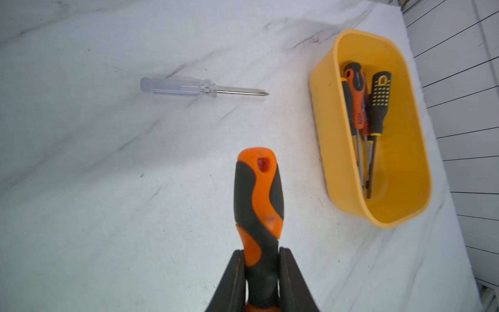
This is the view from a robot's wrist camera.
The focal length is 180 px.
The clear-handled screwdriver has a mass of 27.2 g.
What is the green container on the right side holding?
The container is yellow; it holds screwdrivers.

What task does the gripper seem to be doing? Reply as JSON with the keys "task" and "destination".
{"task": "putting screwdrivers away", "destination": "yellow container"}

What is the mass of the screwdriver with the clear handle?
27.2 g

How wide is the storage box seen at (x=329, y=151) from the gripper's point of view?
Approx. 162 mm

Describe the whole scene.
A black gripper holds an orange-and-black handle above a pale marbled surface. A screwdriver with a clear handle lies on the surface, and a yellow container with more tools inside stands to the right.

